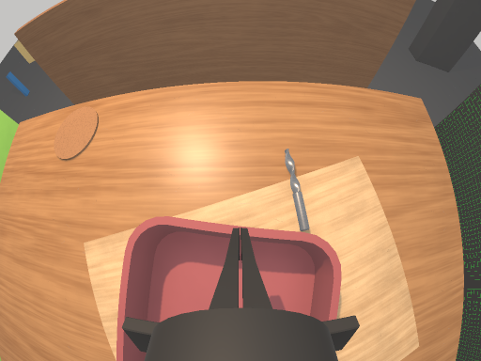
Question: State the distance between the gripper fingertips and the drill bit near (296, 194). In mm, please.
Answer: 112 mm

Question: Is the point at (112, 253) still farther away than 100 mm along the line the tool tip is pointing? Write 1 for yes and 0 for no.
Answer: 0

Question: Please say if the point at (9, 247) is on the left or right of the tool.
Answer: Left

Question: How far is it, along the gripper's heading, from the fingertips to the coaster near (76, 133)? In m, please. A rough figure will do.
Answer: 0.17 m

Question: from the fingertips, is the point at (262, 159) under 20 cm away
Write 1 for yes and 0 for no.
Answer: 1

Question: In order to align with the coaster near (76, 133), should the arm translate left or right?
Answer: Left

